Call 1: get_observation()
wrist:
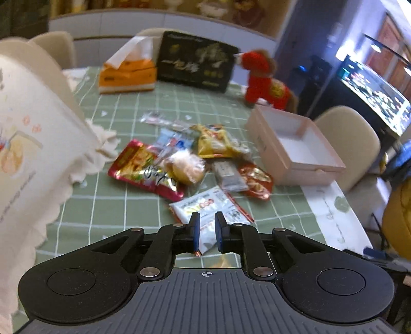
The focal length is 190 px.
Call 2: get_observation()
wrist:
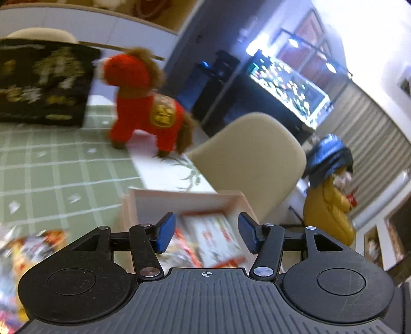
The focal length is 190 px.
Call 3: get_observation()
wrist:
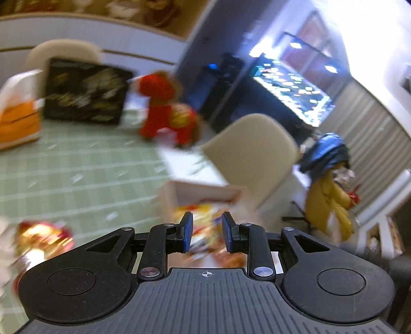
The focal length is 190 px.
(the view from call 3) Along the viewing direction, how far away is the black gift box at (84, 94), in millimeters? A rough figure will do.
~371 mm
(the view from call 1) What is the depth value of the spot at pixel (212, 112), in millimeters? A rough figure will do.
~476 mm
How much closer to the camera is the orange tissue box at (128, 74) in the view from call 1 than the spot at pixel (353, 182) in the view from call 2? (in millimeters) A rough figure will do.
2938 mm
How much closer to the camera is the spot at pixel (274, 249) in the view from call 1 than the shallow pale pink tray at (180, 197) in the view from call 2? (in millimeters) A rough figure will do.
176 mm
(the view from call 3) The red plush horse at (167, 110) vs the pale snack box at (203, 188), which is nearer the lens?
The pale snack box
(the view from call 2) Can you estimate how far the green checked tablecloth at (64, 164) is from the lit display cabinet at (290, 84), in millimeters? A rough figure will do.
~1996 mm
